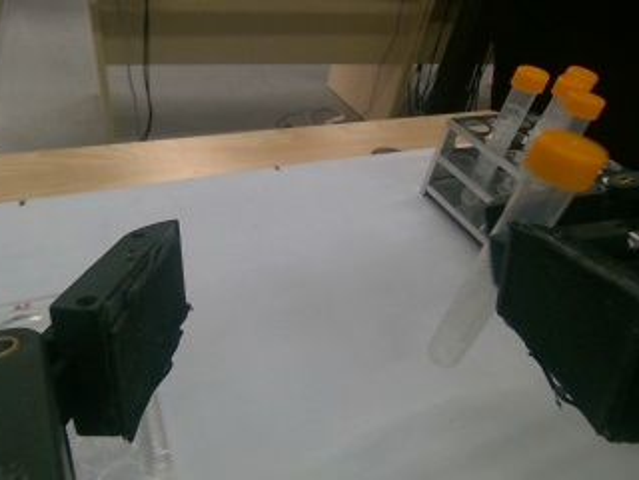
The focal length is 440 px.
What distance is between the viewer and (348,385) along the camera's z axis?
0.24 meters

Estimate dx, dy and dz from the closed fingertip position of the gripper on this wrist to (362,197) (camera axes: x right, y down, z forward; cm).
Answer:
(3.2, -3.9, 26.4)

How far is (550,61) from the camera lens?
1.20m

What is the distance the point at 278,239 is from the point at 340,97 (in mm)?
2093

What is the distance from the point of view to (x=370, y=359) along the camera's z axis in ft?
0.83

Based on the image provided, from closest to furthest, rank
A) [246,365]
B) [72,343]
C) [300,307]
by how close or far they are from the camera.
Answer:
[72,343] < [246,365] < [300,307]

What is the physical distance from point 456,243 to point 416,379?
13.7cm

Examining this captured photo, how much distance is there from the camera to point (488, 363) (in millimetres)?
266

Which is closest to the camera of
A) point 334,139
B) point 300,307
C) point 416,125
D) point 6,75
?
point 300,307

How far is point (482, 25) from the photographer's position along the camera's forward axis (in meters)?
1.34

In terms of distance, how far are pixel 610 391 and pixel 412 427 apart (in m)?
0.17

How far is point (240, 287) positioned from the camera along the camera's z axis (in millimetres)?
276

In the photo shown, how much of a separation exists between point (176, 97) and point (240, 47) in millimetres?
696

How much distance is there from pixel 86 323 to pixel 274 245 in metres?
0.25

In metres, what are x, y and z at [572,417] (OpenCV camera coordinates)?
(0.141, 0.099, 0.247)

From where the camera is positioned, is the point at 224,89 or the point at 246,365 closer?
the point at 246,365

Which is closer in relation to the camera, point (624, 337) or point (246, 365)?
point (624, 337)

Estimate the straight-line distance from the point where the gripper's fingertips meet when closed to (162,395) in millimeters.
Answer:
151

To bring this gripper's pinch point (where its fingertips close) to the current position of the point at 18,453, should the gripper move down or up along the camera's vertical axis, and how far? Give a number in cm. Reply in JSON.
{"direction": "down", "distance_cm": 2.1}

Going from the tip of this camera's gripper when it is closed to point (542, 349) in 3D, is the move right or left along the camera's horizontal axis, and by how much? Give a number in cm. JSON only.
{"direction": "right", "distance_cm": 4.1}

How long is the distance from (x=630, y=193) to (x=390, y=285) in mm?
165

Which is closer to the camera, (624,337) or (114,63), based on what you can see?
(624,337)

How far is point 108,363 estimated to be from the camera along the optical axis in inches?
2.53

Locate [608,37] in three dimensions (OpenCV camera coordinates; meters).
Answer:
(0.665, -0.468, 1.028)

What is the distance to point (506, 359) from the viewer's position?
0.27 m

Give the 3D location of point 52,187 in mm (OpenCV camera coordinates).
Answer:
(-220, -44, 345)

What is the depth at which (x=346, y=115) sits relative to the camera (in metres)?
2.14
